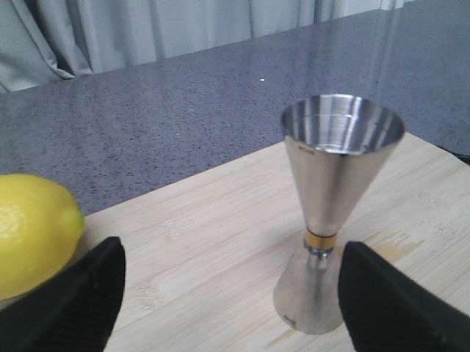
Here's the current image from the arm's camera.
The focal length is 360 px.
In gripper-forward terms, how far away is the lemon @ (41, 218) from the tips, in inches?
2.7 inches
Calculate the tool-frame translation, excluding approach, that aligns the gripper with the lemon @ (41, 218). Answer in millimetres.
97 millimetres left and 21 millimetres down
